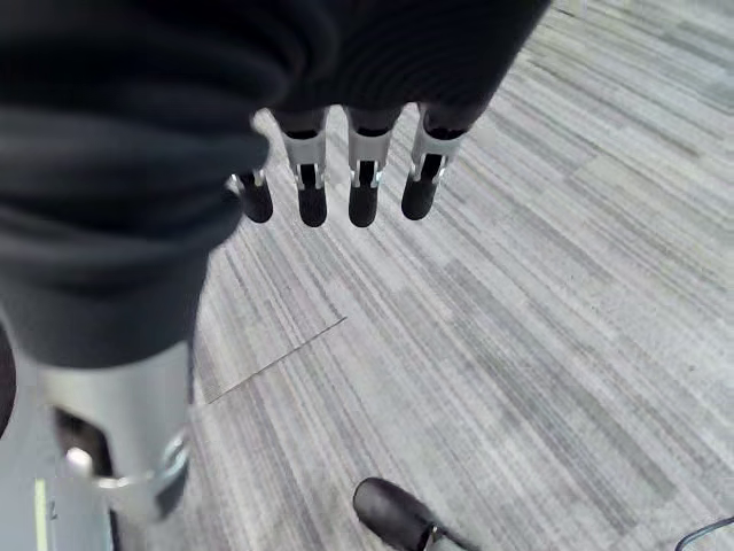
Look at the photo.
Quick one: depth of the point at (x=75, y=38)?
Answer: 1.8 inches
Quick one: depth of the point at (x=99, y=393)?
Answer: 2.8 inches
Quick one: depth of the point at (x=553, y=400)?
Answer: 20.6 inches
Quick one: depth of the point at (x=328, y=284)?
Answer: 27.0 inches
Quick one: depth of the point at (x=213, y=408)?
Answer: 24.8 inches
Quick one: depth of the point at (x=305, y=227)?
Answer: 29.8 inches
